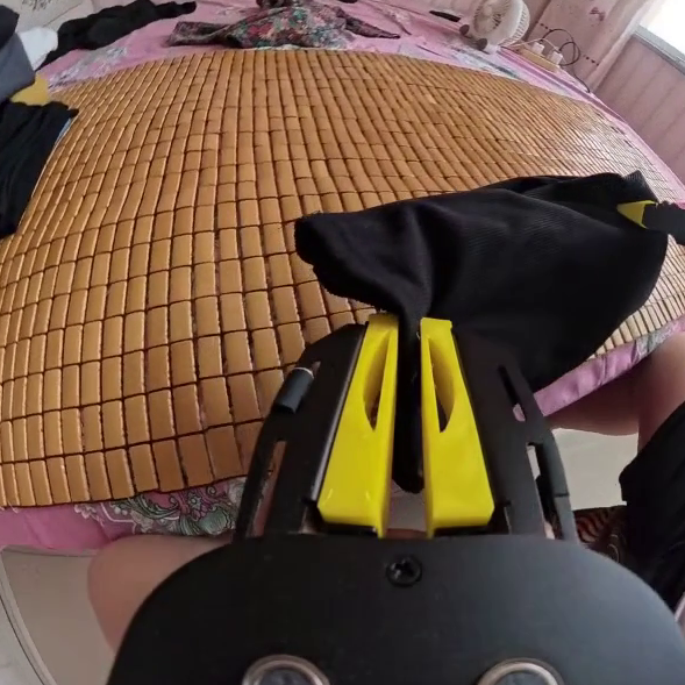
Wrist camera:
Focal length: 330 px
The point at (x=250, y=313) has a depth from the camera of 320mm.
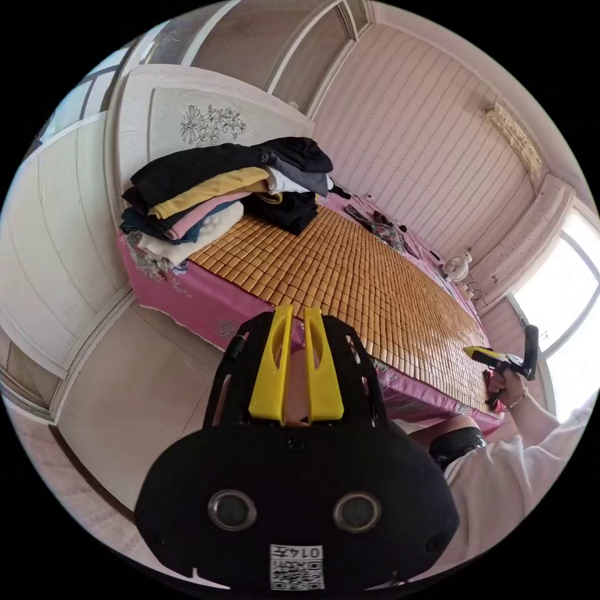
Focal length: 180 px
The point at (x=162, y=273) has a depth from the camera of 417mm.
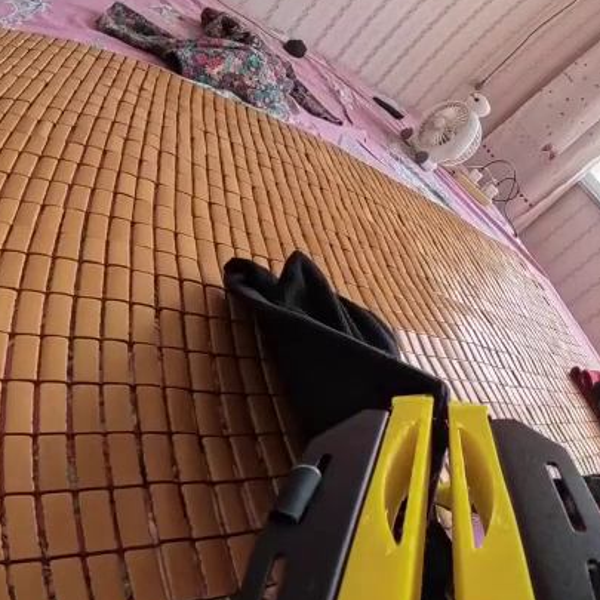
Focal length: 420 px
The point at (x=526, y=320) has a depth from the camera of 1001mm.
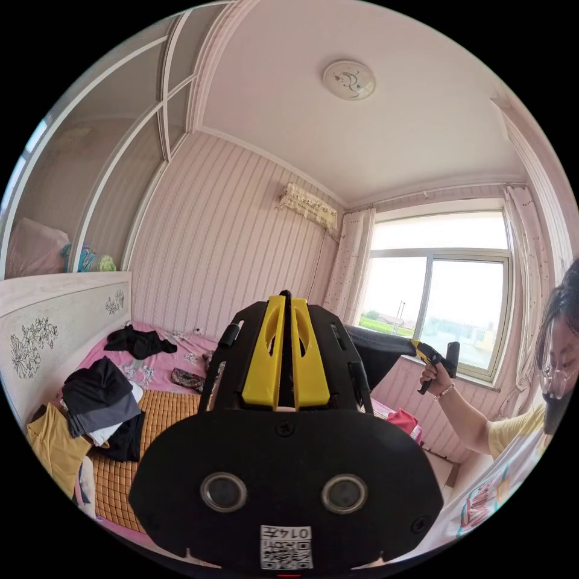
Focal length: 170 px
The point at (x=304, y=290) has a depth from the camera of 2841mm.
